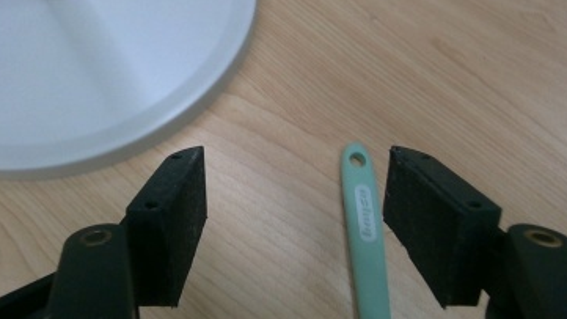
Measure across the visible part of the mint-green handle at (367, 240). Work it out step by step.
Real size ≈ 1.4 cm
Edges: (348, 243), (383, 238)
Size in the image = √((383 - 348)² + (243 - 238)²) = 35 px
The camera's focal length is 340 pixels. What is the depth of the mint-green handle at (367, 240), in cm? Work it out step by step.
Distance from the camera = focal length × real size / size in the image = 340 × 1.4 / 35 = 13.6 cm
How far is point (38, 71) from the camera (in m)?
0.160
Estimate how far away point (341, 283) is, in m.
0.140
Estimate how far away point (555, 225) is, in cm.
15.4
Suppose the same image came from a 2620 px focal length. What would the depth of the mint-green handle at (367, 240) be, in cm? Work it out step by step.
Distance from the camera = focal length × real size / size in the image = 2620 × 1.4 / 35 = 104.8 cm
